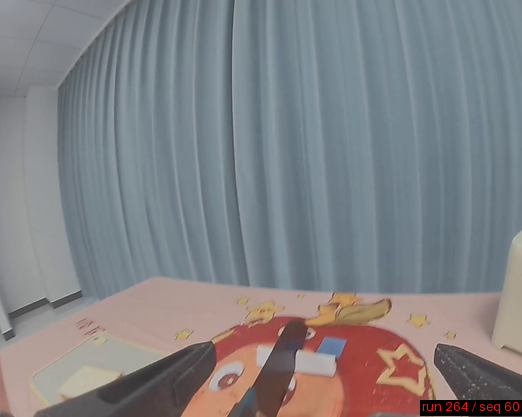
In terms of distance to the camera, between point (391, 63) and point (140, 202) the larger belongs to point (140, 202).
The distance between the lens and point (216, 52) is 46.0 inches.
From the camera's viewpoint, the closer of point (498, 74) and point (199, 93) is point (498, 74).
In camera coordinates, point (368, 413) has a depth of 6.8 inches.
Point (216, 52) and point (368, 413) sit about 58.8 inches from each other.
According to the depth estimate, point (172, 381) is 2.7 inches from the camera.
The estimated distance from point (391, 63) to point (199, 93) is 38.2 inches.
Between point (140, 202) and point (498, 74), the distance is 84.6 inches.
